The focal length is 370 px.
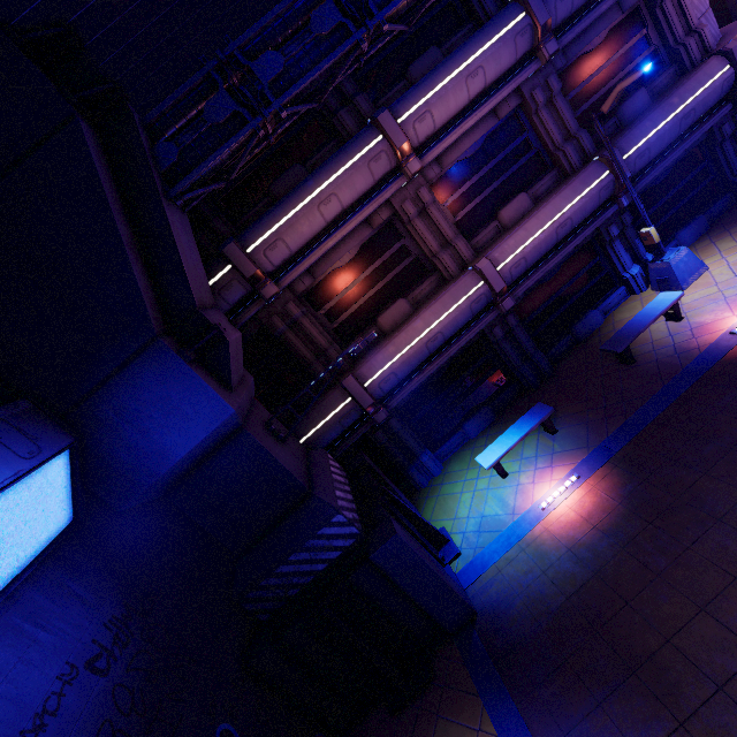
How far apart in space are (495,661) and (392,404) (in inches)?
249

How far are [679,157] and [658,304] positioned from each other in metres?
6.09

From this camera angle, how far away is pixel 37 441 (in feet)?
17.8

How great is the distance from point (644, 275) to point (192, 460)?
14.6 metres

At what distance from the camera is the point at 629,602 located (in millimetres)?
6203

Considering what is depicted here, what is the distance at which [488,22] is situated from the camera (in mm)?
9570

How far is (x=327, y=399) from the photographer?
10.6 m

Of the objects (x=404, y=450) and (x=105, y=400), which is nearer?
(x=105, y=400)

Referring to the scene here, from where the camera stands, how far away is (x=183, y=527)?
331 inches

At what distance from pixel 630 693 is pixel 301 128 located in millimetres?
13516

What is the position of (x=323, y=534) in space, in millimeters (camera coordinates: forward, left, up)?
(7359, 908, -3323)

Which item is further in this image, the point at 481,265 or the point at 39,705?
the point at 481,265

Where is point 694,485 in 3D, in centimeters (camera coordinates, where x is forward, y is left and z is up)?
(691, -612, -219)

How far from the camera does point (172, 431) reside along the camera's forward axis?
645 centimetres

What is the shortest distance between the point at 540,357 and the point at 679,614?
7.79 metres

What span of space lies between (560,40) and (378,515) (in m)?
13.4

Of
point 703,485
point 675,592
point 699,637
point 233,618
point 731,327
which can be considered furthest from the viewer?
point 731,327

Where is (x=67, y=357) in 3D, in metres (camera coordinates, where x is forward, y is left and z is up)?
(5.93, 4.85, 0.18)

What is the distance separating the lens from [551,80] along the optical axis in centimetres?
1060

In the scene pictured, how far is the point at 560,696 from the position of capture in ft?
19.3

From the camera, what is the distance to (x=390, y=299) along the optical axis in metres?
11.5

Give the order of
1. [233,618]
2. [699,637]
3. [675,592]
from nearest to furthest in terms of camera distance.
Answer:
[699,637], [675,592], [233,618]

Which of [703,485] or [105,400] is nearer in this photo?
[105,400]
